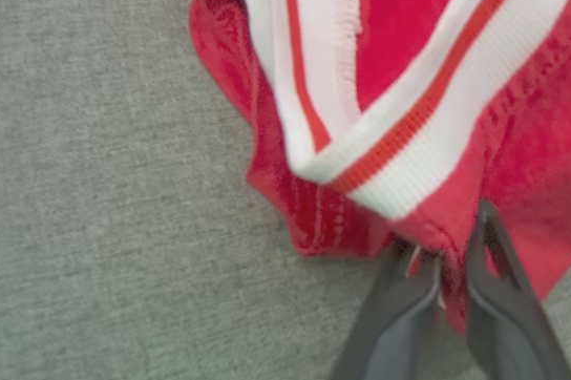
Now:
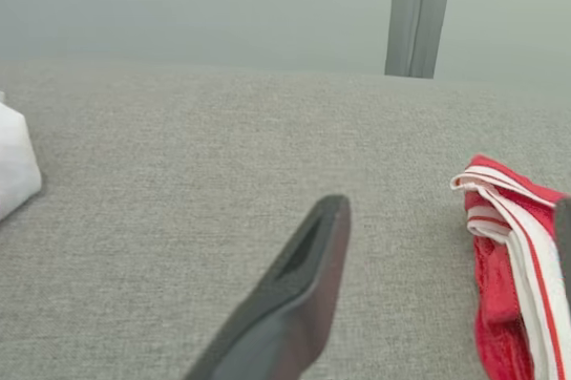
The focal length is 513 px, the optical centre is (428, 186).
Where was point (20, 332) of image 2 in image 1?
out of view
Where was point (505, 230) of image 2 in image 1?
out of view
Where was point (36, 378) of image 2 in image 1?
out of view
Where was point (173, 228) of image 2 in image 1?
out of view
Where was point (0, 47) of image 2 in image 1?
out of view
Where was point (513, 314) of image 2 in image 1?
out of view
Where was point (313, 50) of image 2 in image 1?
out of view
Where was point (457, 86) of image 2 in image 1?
out of view
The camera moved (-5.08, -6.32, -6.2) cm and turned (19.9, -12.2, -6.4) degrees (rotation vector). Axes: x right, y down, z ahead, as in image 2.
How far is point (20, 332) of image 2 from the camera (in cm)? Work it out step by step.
Same point in image 1: out of view, so can't triangulate
Estimated depth ~ 19.0 cm
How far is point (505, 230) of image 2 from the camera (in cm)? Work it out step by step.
Same point in image 1: out of view, so can't triangulate
Estimated depth ~ 23.1 cm
